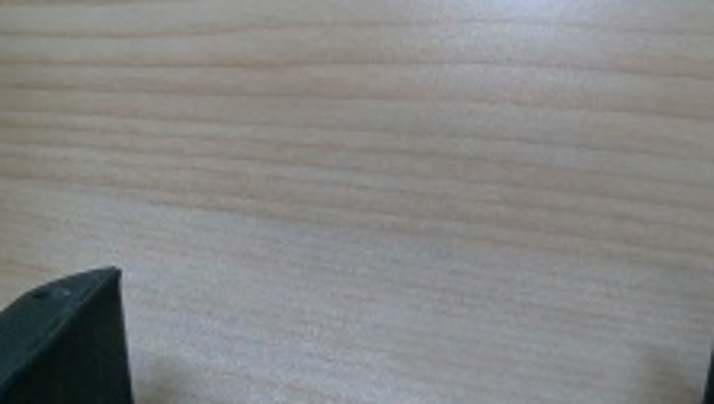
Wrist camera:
[request] depth check: the spot at (164,30) vs the spot at (190,200), which is farther
Answer in a sentence.
[reply] Depth comparison of the spot at (164,30) and the spot at (190,200): the farther is the spot at (164,30).
[request] depth check: the spot at (72,107) vs the spot at (513,306), which is farther
Answer in a sentence.
[reply] Depth comparison of the spot at (72,107) and the spot at (513,306): the farther is the spot at (72,107).
[request] depth check: the spot at (164,14) vs the spot at (337,370), which is farther
Answer in a sentence.
[reply] Depth comparison of the spot at (164,14) and the spot at (337,370): the farther is the spot at (164,14).
[request] How far is the spot at (577,152) from where the picture was taken, in inches? Answer in a sentence.
[reply] The camera is separated from the spot at (577,152) by 5.0 inches.
[request] The spot at (164,14) and the spot at (190,200): distance, in inches? Answer in a sentence.
[reply] Taking depth into account, the spot at (164,14) and the spot at (190,200) are 1.8 inches apart.
